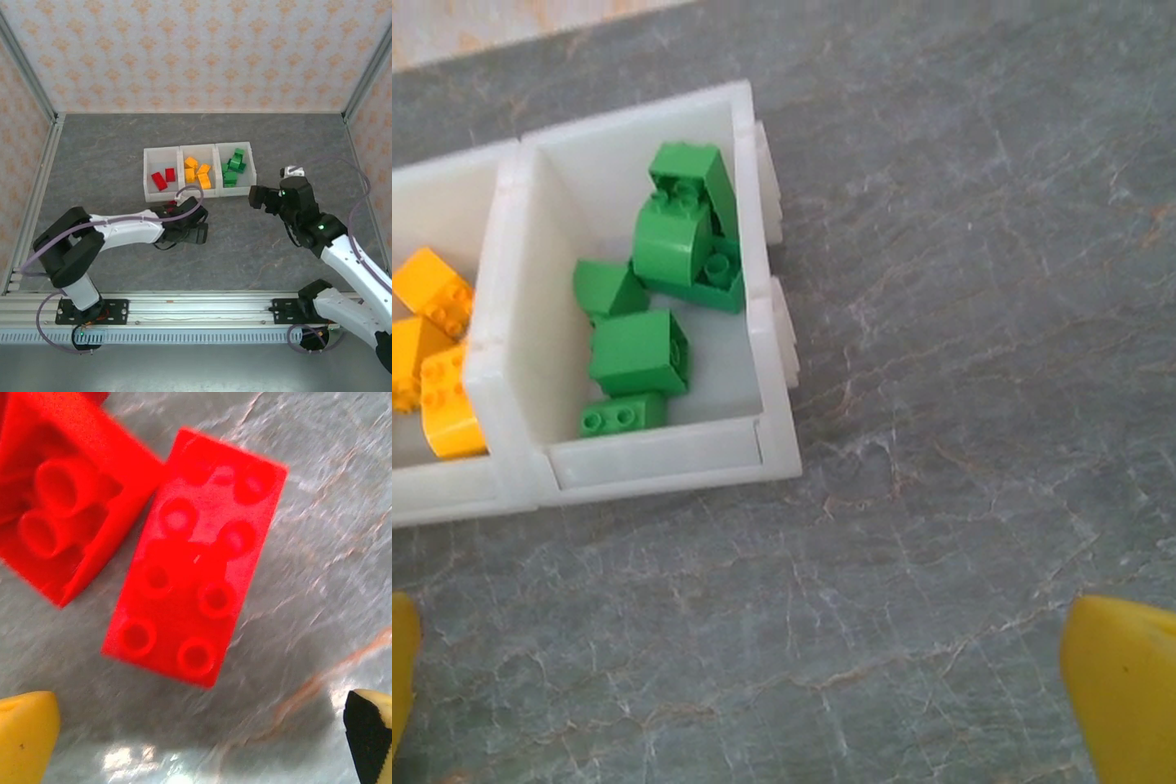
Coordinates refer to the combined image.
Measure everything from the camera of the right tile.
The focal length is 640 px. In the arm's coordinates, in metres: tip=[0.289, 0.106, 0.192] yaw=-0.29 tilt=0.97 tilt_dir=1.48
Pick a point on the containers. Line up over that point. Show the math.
Containers: at (513, 328)
Where the gripper would land: (866, 690)
Gap right in the picture ≈ -0.128 m
Gap up in the picture ≈ 0.137 m
Picture right, in the arm's axes = (cos(yaw), sin(yaw)) = (cos(-0.29), sin(-0.29)) = (0.958, -0.286)
Picture up, in the arm's axes = (-sin(yaw), cos(yaw)) = (0.286, 0.958)
Move = gap right × picture right + gap up × picture up = -0.128 × (0.958, -0.286) + 0.137 × (0.286, 0.958) = (-0.083, 0.168) m
Goal = tip + move = (0.289, 0.106) + (-0.083, 0.168) = (0.206, 0.274) m
Length of the move = √((-0.083)² + 0.168²) = 0.187 m
Lined up already (within 0.02 m)? 0.187 ≥ 0.02, so no
